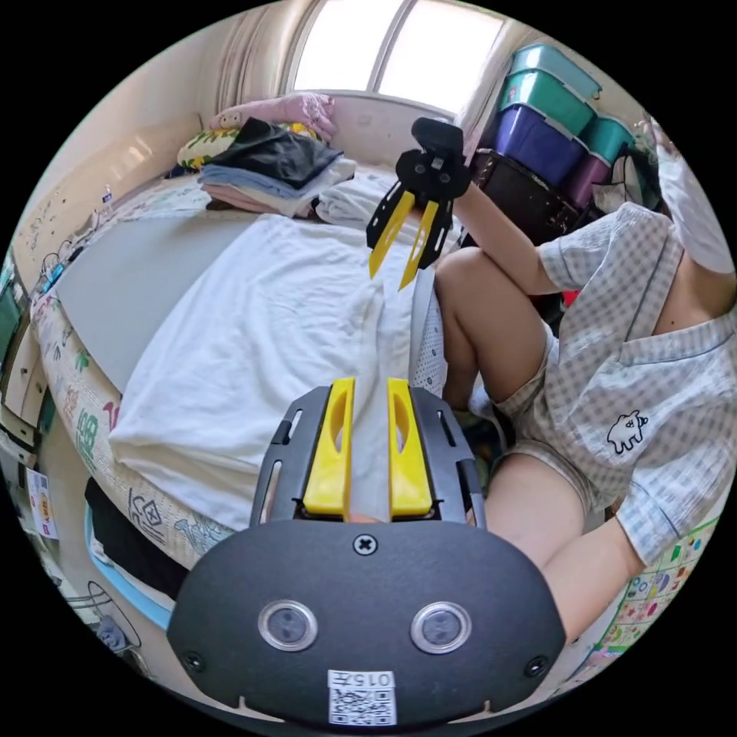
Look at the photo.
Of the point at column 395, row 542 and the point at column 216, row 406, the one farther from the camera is the point at column 216, row 406.
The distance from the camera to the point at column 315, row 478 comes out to 6.7 cm.
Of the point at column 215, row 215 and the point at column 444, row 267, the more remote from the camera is the point at column 215, row 215.
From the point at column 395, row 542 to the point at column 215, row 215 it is 68.5 cm.
